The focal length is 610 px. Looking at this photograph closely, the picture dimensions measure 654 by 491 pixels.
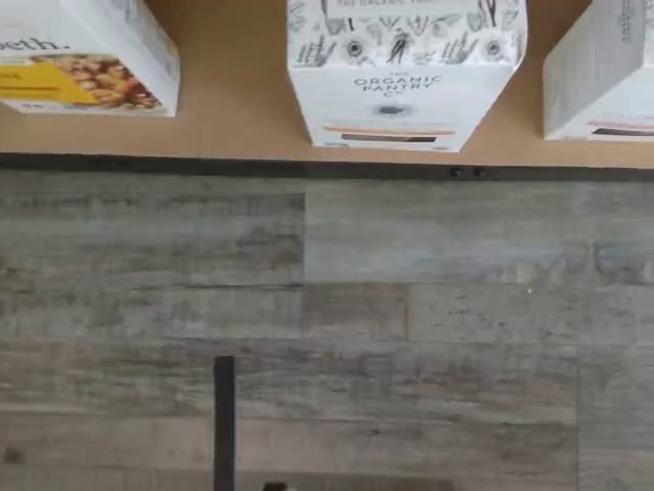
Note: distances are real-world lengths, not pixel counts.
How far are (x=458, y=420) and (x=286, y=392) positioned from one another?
157 millimetres

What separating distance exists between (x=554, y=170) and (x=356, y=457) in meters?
0.312

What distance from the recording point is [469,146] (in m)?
0.501

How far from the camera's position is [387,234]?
570mm

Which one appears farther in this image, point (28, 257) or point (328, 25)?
point (28, 257)

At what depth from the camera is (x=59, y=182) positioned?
58.6 cm

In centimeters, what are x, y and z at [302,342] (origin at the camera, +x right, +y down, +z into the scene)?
(-3.0, 7.8, 56.6)

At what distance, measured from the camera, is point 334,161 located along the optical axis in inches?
19.98

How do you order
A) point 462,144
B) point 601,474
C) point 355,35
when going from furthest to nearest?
point 601,474, point 462,144, point 355,35

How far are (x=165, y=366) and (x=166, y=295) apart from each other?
66 mm

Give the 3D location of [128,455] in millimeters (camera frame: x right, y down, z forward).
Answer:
(-190, 181, 567)

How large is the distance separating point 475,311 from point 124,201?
343mm

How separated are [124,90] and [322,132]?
143 mm

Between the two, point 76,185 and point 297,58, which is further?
point 76,185

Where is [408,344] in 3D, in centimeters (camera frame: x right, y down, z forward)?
(6.6, 8.0, 56.2)

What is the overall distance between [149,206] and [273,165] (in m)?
0.123

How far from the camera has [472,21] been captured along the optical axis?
1.031 ft

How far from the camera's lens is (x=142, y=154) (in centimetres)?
51.0

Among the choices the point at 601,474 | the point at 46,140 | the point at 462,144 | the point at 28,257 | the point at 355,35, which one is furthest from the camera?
the point at 28,257

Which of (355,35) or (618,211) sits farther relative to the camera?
(618,211)

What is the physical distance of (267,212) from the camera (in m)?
0.576

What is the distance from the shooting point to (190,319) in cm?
57.2

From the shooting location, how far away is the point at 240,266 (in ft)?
1.882
